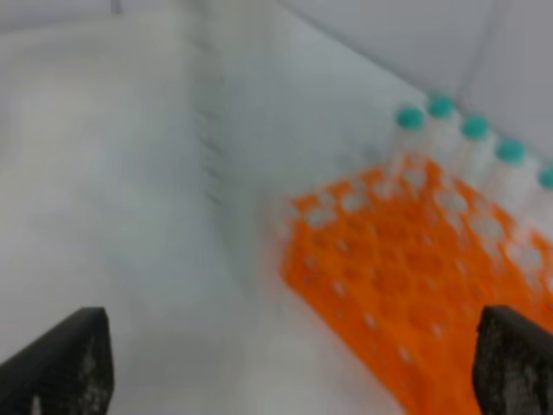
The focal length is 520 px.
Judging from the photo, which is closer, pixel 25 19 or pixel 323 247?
pixel 323 247

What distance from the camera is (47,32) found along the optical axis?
69.5 cm

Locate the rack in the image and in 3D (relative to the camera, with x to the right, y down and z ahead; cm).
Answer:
(415,286), at (9.5, 5.4, 36.8)

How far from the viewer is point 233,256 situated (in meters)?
0.441

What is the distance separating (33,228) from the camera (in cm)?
43.8

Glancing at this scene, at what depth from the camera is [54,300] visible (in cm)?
38.9

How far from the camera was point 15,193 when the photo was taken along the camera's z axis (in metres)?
0.467

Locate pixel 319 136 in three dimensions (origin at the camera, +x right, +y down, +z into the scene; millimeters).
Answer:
(46, -81, 590)

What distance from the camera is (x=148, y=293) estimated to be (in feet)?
1.321

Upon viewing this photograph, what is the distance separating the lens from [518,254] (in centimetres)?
41.0

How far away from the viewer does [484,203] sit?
437 mm

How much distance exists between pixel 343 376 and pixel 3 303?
24.7 cm

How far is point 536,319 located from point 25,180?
0.469 m

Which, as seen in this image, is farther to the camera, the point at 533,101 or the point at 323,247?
the point at 533,101

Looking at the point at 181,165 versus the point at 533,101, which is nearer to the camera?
the point at 181,165

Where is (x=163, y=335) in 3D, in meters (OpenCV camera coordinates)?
(-0.082, 0.091, 0.377)

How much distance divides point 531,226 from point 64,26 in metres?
0.625

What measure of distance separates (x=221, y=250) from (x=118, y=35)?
415 millimetres
